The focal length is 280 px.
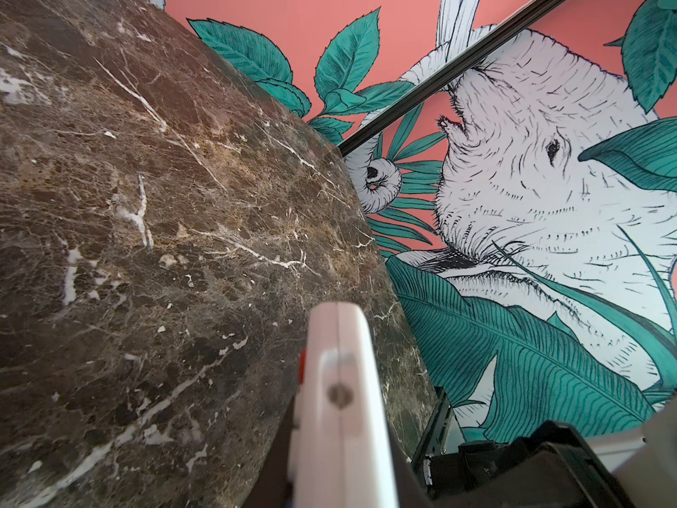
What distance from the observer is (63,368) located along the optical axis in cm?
17.3

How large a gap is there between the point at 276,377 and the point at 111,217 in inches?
8.35

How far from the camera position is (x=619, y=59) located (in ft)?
2.08

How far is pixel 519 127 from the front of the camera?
724 millimetres

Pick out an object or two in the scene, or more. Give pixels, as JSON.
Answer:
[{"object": "remote", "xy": [344, 409]}]

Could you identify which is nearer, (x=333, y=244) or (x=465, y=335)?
(x=333, y=244)

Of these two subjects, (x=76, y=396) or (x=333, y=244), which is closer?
(x=76, y=396)

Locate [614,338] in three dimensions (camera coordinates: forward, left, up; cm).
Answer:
(62.8, -59.0, -16.9)

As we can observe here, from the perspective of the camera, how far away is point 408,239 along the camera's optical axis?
2.772 ft

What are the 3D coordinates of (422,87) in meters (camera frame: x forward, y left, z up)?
(0.822, -0.242, 0.453)

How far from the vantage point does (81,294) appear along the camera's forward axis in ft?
0.64

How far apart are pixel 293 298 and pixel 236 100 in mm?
330

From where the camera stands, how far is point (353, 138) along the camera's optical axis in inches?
36.07

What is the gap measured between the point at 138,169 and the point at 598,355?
0.89m

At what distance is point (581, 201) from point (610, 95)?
22.5cm

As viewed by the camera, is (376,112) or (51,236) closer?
(51,236)

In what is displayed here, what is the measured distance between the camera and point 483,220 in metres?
0.75

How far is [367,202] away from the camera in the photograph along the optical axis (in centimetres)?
91.0
